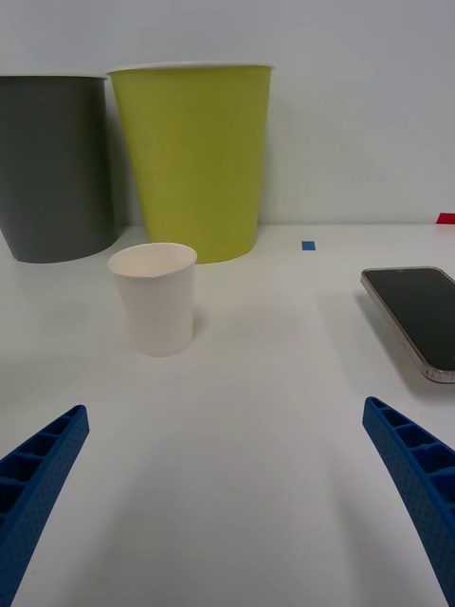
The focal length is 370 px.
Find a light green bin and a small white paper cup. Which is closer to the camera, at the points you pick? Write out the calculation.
Light green bin: pixel (199, 162), depth ≈ 43.4 cm
Small white paper cup: pixel (156, 299), depth ≈ 28.8 cm
Compare the depths: 28.8 < 43.4
Closer: small white paper cup
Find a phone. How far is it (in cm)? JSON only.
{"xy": [416, 313], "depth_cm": 30.1}
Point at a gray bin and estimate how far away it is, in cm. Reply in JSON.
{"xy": [52, 171], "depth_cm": 46.4}
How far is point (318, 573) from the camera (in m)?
0.173
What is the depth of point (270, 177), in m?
0.605
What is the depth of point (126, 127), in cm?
44.6
